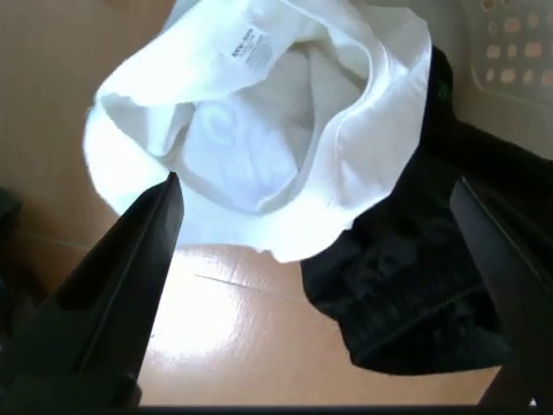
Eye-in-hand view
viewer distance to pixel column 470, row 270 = 27.5 centimetres.
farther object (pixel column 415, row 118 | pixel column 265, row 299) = Pixel column 265, row 299.
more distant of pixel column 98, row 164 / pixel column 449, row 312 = Pixel column 449, row 312.
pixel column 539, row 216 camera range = 27.8 centimetres.
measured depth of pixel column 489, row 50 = 49.9 centimetres.
